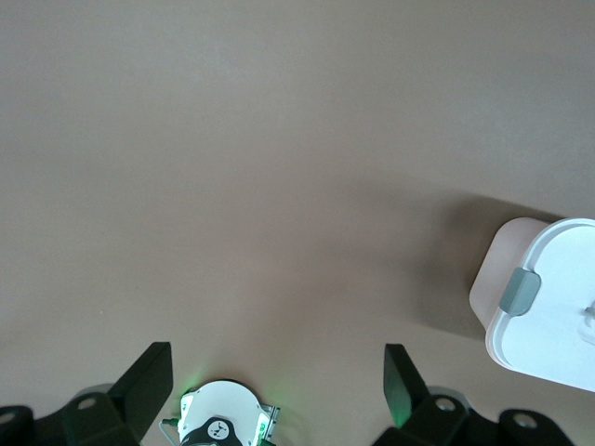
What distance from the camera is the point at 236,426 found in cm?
67.4

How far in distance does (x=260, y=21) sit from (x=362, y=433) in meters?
0.825

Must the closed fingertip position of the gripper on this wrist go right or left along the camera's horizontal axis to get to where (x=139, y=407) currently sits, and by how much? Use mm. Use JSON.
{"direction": "left", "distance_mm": 44}

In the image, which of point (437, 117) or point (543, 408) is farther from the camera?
point (543, 408)

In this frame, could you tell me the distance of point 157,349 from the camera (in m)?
0.140

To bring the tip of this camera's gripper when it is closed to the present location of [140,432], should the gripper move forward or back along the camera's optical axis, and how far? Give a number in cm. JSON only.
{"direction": "back", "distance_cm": 4.4}

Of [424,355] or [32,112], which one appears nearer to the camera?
[32,112]

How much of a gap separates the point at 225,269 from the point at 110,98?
13.72 inches

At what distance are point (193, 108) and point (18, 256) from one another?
44.9 centimetres

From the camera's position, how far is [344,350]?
2.356ft

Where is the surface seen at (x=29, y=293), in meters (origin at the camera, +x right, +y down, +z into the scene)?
(-0.531, 0.130, 0.699)

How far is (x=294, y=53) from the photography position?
55.5 centimetres

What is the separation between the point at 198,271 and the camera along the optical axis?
0.674 meters

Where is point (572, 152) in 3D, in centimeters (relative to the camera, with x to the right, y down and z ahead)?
(44.7, -12.2, 58.7)

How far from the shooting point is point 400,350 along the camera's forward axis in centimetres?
14.0

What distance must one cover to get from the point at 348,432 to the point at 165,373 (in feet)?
2.513

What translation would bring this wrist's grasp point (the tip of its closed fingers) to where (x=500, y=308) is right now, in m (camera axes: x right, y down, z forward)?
(0.296, 0.053, 0.346)

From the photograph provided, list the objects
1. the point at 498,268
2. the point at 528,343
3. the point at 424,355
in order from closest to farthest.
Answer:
the point at 528,343, the point at 498,268, the point at 424,355

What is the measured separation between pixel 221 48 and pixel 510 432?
1.954 feet

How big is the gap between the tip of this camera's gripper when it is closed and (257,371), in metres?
0.627

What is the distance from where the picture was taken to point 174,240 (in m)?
0.656

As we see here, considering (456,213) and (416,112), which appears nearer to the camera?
(416,112)

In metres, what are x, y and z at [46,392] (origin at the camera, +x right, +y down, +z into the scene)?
(-0.550, 0.359, 0.775)

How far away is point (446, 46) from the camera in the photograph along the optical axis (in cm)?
54.4

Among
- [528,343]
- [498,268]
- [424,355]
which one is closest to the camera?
[528,343]

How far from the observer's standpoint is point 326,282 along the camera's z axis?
672mm

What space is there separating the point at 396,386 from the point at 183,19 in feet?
1.963
